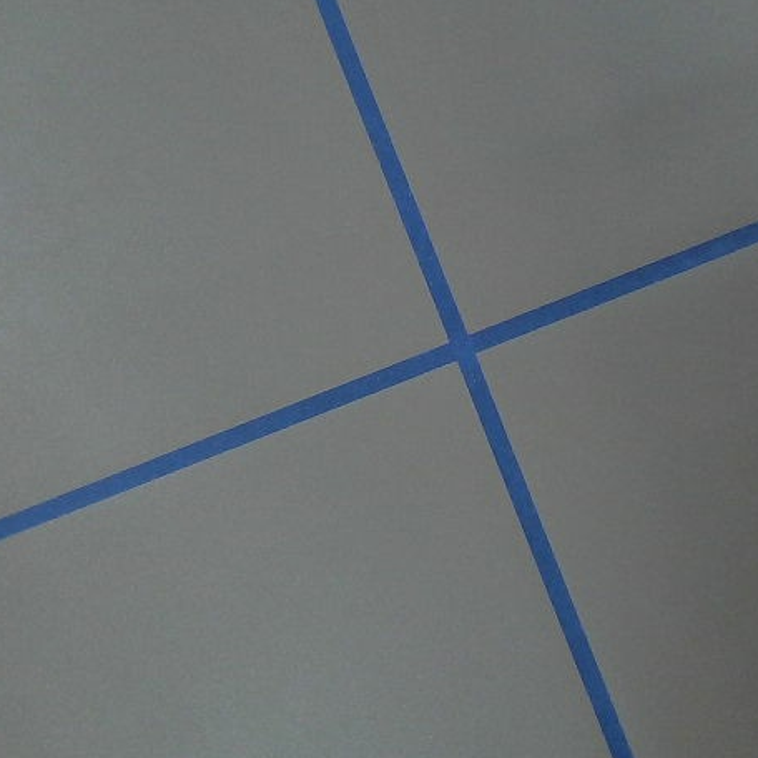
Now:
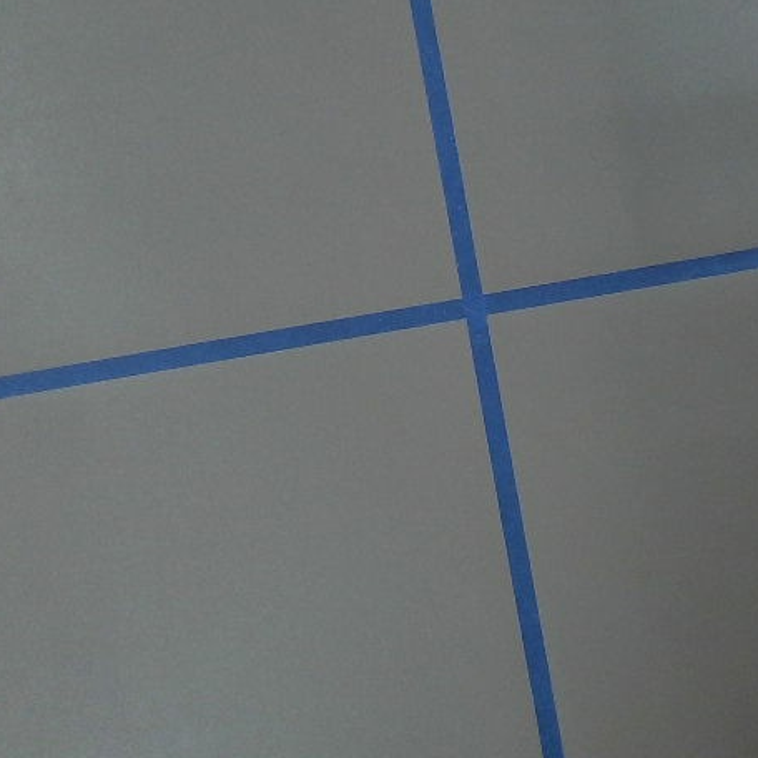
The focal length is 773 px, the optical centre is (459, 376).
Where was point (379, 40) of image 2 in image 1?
[324, 119]
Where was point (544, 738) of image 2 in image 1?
[610, 738]
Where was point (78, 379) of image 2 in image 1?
[118, 488]
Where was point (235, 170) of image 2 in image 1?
[217, 268]
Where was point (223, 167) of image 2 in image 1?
[206, 267]
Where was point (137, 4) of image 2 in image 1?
[98, 135]
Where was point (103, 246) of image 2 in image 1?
[115, 363]
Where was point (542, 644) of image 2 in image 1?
[590, 650]
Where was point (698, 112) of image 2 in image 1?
[638, 118]
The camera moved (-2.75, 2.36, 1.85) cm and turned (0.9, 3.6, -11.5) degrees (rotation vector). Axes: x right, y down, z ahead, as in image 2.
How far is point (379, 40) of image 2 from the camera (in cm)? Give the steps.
Same point in image 1: (324, 119)
Lens distortion: small
Without the rotation = (324, 119) rotated by (-0.9, -3.6, 11.5) degrees = (328, 103)
Shift in y = 103 − 40 = 63 px
Pixels from centre = 103 − 376 = -273 px
Depth = (focal length × move down − pixels from centre × move ahead) / shift = (773 × 2.36 − (-273) × 1.85) / 63 = (1824.28 − (-505.05)) / 63 = 2329.33 / 63 = 37.0 cm
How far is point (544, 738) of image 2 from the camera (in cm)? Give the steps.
Same point in image 1: (610, 738)
Lens distortion: small
Without the rotation = (610, 738) rotated by (-0.9, -3.6, 11.5) degrees = (485, 768)
Shift in x = 485 − 544 = -59 px
Pixels from centre = 485 − 459 = 26 px
Depth = (focal length × move right − pixels from centre × move ahead) / shift = (773 × (-2.75) − 26 × 1.85) / (-59) = (-2125.75 − 48.1) / (-59) = -2173.85 / (-59) = 36.8 cm
